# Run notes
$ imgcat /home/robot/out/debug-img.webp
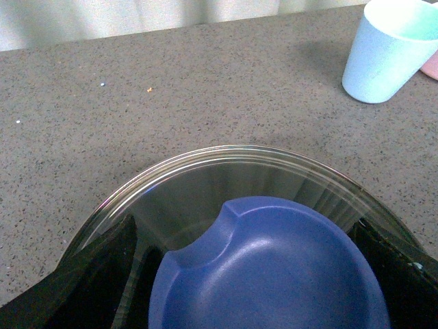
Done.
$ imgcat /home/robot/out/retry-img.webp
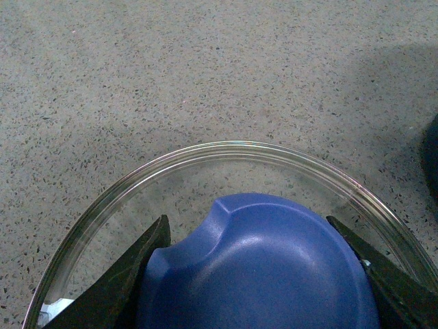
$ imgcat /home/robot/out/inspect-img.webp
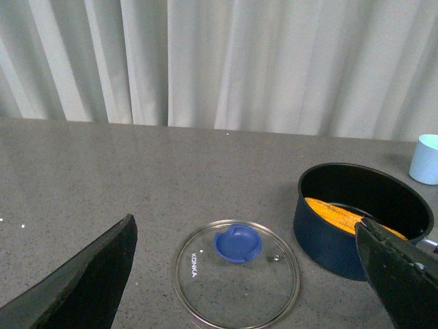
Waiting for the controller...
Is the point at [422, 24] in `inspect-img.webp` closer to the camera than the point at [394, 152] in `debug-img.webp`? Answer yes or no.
No.
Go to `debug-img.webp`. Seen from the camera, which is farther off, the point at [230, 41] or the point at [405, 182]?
The point at [230, 41].
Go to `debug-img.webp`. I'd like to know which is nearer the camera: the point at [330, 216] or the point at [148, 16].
The point at [330, 216].
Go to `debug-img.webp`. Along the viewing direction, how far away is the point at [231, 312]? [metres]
0.072 metres.
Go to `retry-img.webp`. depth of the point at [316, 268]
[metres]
0.075 metres.
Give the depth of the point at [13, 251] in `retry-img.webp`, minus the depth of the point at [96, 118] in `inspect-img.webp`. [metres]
-0.643 metres.
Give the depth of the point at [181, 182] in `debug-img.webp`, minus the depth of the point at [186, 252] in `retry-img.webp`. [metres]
0.068 metres.
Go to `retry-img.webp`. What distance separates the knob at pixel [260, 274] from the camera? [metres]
0.077 metres.
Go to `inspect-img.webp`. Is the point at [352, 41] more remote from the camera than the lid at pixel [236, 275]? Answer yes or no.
Yes.
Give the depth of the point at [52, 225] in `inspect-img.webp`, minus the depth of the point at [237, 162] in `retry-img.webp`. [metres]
0.260 metres.
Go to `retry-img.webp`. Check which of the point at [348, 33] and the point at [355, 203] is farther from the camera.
The point at [348, 33].
